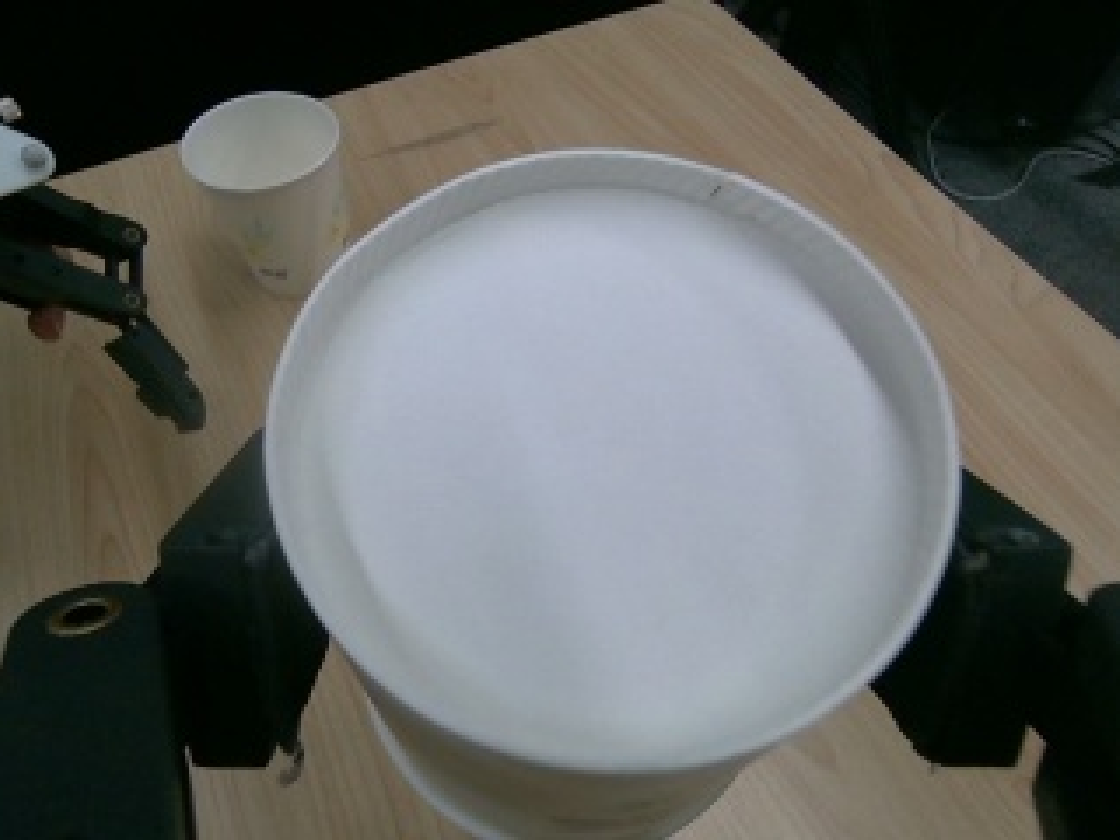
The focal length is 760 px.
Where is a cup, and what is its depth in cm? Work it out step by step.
Pixel: (260, 148)
Opposite edges: (219, 223), (338, 157)
Size in the image = √((338 − 219)² + (223 − 157)²) = 136 px
True size ≈ 6.6 cm
Distance = focal length × true size ÷ size in the image = 760 × 6.6 ÷ 136 = 36.9 cm
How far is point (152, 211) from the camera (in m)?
0.442
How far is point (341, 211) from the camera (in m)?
0.377
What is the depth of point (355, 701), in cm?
28.8
